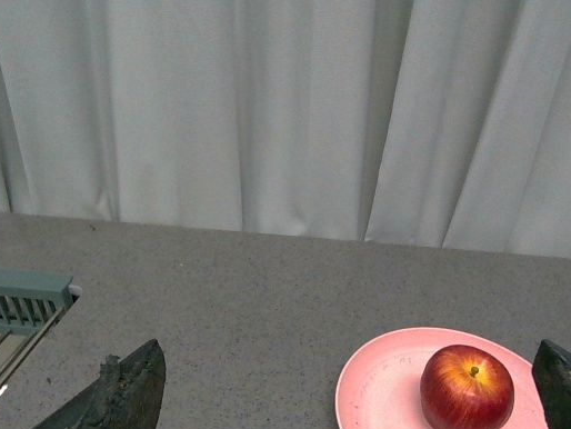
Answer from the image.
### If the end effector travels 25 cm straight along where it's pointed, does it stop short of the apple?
no

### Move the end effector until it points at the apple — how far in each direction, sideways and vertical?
right 12.8 cm, then down 20.2 cm

